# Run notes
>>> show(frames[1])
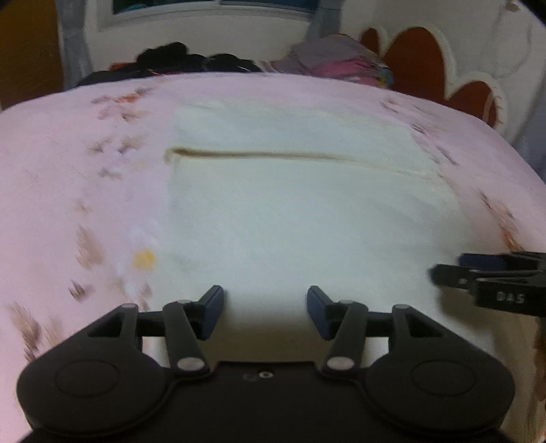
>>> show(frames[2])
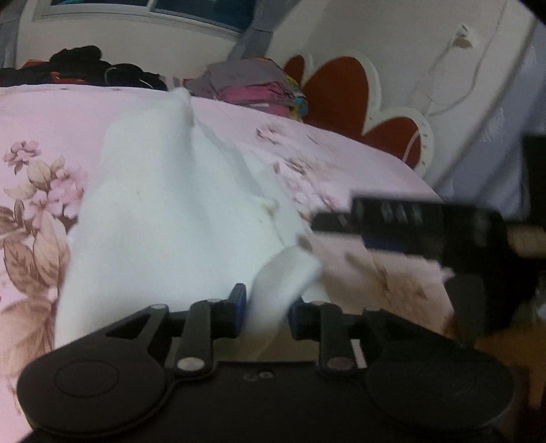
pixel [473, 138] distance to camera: 75.2 centimeters
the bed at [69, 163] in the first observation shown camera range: 25.2 centimeters
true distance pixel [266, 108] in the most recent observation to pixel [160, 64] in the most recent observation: 96.2 centimeters
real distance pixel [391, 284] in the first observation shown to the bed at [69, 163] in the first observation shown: 39.5 centimeters
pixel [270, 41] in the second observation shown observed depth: 156.5 centimeters
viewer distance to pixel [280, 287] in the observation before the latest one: 18.5 centimeters
